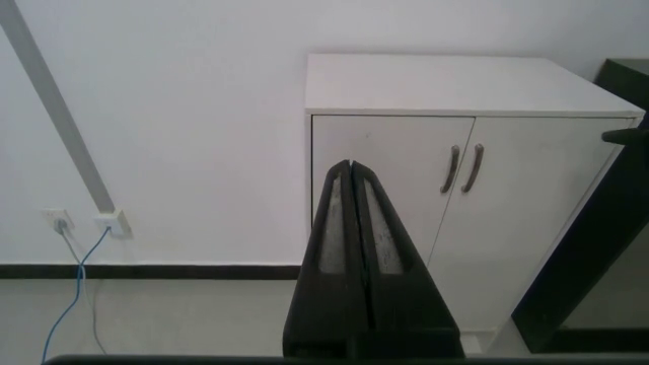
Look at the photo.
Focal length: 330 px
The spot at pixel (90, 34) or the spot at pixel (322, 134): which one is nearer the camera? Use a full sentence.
Of the spot at pixel (90, 34) and the spot at pixel (322, 134), the lower depth value goes to the spot at pixel (322, 134).
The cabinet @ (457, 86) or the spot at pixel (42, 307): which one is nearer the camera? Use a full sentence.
Of the cabinet @ (457, 86) and the spot at pixel (42, 307), the lower depth value goes to the cabinet @ (457, 86).
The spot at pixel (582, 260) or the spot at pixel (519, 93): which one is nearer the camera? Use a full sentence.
Of the spot at pixel (582, 260) and the spot at pixel (519, 93), the lower depth value goes to the spot at pixel (519, 93).
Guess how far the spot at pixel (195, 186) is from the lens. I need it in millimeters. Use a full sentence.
From the viewpoint of this photo, the spot at pixel (195, 186) is 827 mm away.
